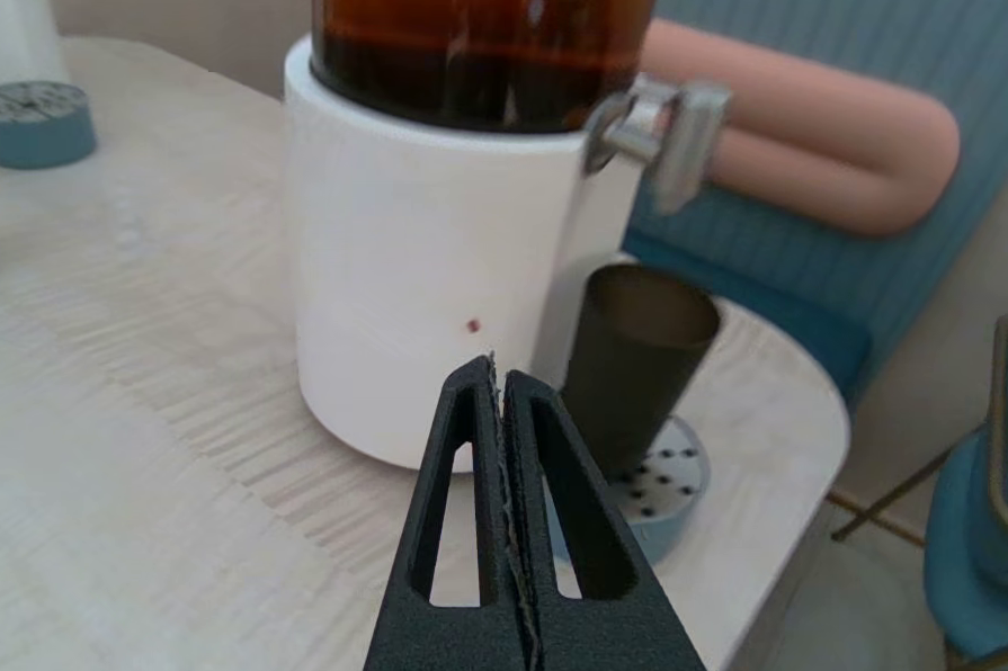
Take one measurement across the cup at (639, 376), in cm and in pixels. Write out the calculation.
True size ~ 6.6 cm
Edges: (574, 341), (680, 399)
Apparent size = sqrt((680 - 574)**2 + (399 - 341)**2) = 121 px
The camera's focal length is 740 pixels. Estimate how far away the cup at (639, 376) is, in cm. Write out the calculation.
Depth = focal length * true size / apparent size = 740 * 6.6 / 121 = 40.4 cm
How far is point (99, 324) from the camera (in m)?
0.602
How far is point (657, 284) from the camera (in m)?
0.424
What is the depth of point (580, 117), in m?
0.356
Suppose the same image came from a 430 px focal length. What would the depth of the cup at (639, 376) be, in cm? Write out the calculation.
Depth = focal length * true size / apparent size = 430 * 6.6 / 121 = 23.5 cm
